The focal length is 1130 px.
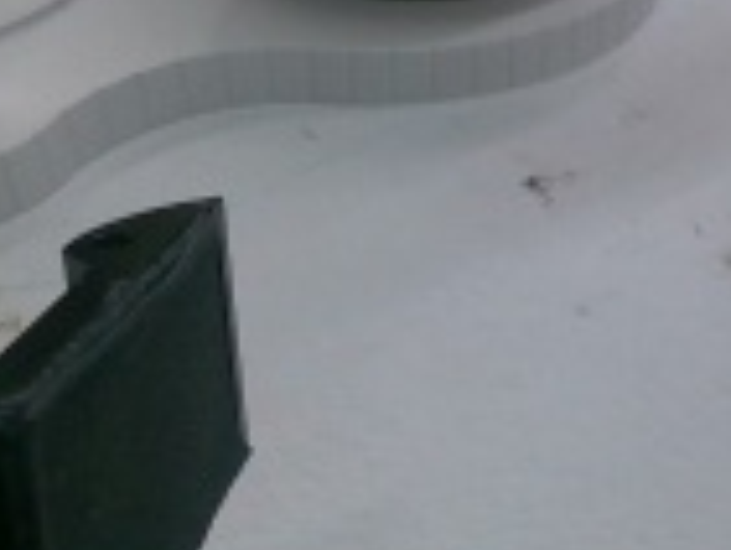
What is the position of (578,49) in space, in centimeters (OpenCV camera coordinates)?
(5.7, -6.0, 29.5)

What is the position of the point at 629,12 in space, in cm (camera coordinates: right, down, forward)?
(7.5, -7.4, 30.9)

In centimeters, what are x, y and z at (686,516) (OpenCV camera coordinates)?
(5.3, 4.0, 18.2)

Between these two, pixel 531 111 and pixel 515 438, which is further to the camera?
pixel 531 111

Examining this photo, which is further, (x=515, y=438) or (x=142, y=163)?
(x=142, y=163)

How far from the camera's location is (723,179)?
0.256 meters

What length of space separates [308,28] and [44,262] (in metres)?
0.091

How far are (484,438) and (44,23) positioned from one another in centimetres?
16.8

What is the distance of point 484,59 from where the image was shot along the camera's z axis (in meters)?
0.284

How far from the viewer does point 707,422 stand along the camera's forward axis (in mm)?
197

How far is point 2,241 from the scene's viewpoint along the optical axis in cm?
24.9

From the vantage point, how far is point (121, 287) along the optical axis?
0.294 feet

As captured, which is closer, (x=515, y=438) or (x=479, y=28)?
(x=515, y=438)

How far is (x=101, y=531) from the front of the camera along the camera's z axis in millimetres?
82

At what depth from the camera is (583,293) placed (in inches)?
8.93

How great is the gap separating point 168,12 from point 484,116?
0.283 feet

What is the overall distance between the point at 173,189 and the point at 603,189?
0.097 meters

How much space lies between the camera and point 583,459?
0.193 metres

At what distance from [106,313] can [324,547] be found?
0.105 metres

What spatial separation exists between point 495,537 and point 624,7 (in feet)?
0.581

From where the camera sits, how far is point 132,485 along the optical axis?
87 millimetres
